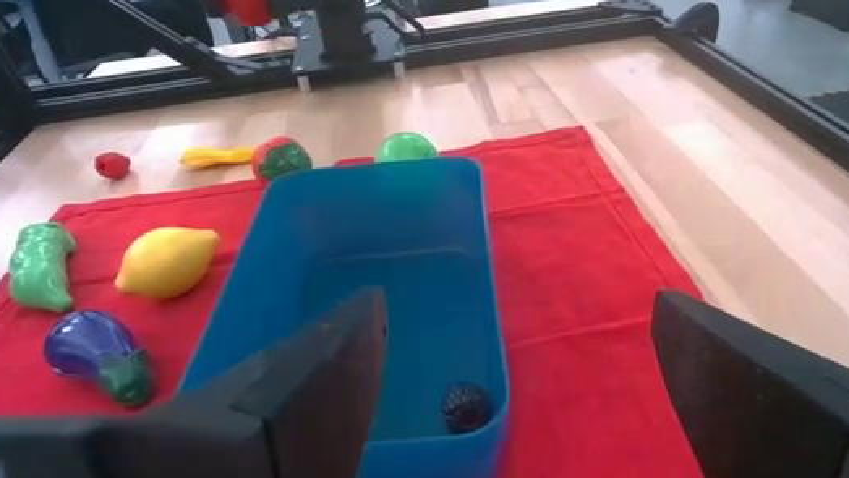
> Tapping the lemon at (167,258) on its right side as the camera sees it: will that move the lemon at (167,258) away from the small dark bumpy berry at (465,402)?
yes
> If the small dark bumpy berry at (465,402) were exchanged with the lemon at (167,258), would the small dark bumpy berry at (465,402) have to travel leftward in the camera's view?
yes
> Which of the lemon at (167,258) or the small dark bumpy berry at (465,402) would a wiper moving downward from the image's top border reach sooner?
the lemon
